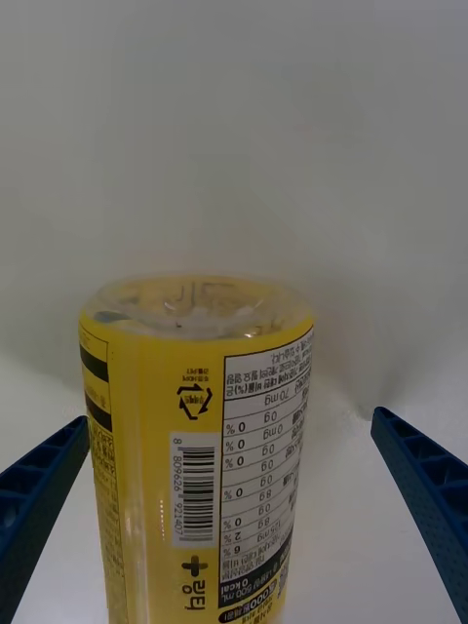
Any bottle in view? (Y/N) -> Y
